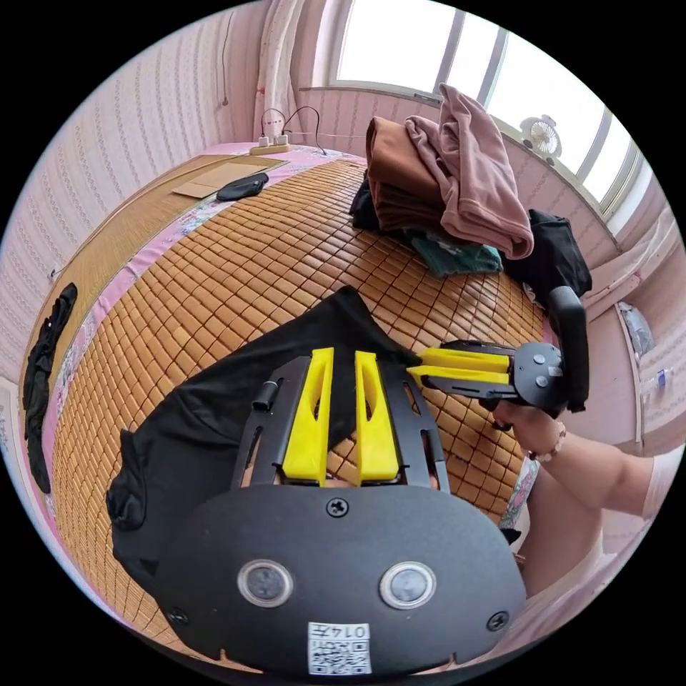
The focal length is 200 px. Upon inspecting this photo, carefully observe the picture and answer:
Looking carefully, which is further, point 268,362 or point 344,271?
point 344,271

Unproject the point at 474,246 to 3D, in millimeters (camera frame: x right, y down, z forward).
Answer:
(264, -214, 330)

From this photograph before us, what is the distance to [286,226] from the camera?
15.36 inches

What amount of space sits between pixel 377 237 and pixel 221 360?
39.0 centimetres

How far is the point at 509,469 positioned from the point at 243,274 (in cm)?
58.6

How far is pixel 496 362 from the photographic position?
0.199m

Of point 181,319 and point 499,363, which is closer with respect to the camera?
point 499,363

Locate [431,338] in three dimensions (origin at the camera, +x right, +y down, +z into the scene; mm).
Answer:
(142, -20, 311)

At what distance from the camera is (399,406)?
0.084 meters

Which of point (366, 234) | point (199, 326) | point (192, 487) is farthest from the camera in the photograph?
point (366, 234)

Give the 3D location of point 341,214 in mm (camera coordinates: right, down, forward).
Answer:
(-9, -336, 429)

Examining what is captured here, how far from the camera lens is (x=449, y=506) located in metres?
0.043

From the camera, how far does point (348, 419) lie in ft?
0.818

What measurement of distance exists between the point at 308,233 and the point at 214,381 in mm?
346

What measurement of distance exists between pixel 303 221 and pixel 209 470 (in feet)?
1.657

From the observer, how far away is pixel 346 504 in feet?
0.152

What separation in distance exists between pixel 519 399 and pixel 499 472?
17.0 cm

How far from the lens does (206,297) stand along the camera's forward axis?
30.2 cm

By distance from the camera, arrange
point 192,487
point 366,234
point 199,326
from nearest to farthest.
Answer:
1. point 192,487
2. point 199,326
3. point 366,234

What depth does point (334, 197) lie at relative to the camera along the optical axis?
464 millimetres

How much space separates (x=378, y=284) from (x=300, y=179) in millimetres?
519

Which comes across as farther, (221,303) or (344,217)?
(344,217)

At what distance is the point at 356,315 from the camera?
0.305m
